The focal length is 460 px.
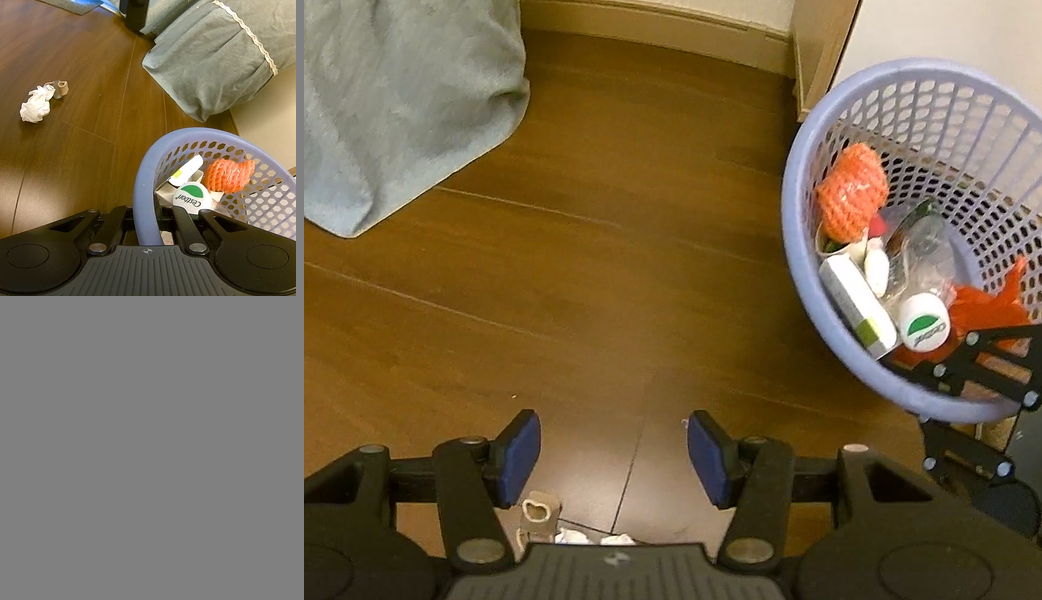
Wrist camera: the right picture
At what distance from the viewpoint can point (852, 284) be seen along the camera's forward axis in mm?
268

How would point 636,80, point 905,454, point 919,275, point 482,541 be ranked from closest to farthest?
point 482,541 < point 919,275 < point 905,454 < point 636,80

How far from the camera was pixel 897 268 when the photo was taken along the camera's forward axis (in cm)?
29.3

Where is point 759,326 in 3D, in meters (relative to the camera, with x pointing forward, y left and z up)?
(0.421, -0.080, -0.023)

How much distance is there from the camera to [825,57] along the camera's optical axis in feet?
1.200

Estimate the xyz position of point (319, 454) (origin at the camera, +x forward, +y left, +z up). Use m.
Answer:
(0.292, 0.299, -0.133)

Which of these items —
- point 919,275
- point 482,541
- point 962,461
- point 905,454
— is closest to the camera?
point 482,541

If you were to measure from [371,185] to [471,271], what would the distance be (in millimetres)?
153

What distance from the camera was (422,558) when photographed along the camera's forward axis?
0.051 m

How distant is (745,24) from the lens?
61.7 cm

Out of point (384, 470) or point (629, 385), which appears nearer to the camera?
point (384, 470)

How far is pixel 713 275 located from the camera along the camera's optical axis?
1.455 ft

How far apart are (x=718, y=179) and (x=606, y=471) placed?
342 mm

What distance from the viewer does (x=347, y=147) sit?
352mm

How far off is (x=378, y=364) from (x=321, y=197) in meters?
0.229

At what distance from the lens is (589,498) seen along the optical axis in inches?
12.63

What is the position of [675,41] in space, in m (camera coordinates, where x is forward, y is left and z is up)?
(0.666, -0.014, 0.418)

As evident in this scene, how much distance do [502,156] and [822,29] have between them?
1.247ft

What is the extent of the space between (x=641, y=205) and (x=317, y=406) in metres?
0.382

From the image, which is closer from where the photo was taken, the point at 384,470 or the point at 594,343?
the point at 384,470

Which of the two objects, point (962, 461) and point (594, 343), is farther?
point (594, 343)

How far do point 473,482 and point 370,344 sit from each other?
0.366 m

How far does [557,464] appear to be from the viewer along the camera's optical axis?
0.331 m
